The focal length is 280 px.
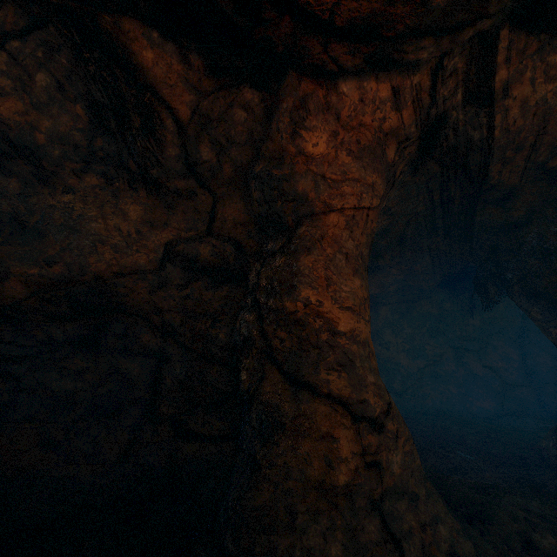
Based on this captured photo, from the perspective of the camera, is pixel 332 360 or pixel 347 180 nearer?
pixel 332 360

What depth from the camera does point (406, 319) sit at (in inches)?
448

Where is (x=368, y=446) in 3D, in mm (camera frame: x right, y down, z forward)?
(836, 1556, 2586)

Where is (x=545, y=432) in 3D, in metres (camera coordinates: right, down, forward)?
(7.80, 4.49, 8.14)

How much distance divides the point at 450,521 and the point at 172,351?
370 centimetres

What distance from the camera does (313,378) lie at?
2891mm

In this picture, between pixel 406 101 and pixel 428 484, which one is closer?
pixel 428 484

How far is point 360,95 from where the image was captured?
3.26m

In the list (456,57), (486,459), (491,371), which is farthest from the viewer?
(491,371)

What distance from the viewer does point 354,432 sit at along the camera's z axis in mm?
2557

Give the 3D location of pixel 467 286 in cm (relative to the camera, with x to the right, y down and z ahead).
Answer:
(729, 32, 1073)

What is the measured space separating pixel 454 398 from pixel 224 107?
11.7m

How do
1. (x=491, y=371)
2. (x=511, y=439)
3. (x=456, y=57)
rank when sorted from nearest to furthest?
1. (x=456, y=57)
2. (x=511, y=439)
3. (x=491, y=371)

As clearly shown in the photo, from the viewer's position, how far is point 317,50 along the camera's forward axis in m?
2.85

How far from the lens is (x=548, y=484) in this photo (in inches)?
174

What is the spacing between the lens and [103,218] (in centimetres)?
366

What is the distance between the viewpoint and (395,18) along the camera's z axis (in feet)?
8.28

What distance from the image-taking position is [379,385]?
3012mm

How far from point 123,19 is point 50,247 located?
2.72 meters

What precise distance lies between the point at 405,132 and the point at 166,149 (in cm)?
306

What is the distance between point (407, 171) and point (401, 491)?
13.3ft

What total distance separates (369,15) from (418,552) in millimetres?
4693

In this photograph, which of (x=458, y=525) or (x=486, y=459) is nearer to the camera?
(x=458, y=525)
